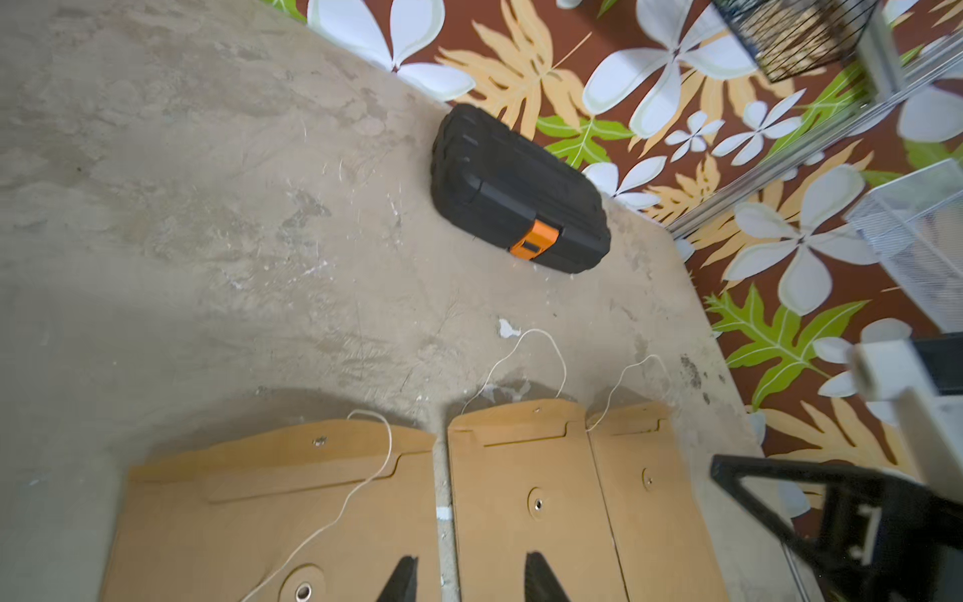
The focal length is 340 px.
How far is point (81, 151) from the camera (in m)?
0.207
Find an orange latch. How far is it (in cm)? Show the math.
Position in the image: (539, 239)
Opposite edges: (521, 258), (549, 226)
Span in the image = √((549 - 521)² + (258 - 226)²) = 43 px
Real span ≈ 4.7 cm
Distance = focal length × real span / span in the image = 340 × 4.7 / 43 = 37.2 cm
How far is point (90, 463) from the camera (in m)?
0.164
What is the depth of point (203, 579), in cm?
16.9
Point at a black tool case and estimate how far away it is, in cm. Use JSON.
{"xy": [506, 191], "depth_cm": 34.8}
